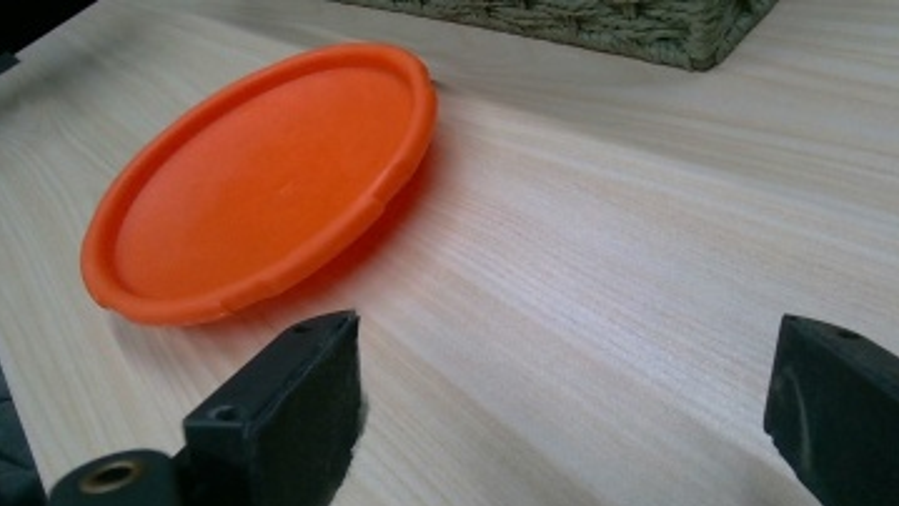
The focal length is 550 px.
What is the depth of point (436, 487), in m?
0.14
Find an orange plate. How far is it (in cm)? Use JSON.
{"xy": [269, 176], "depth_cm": 23.2}
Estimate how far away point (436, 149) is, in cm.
21.6
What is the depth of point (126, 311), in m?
0.18
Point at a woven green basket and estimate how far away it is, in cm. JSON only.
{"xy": [672, 31], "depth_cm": 18.9}
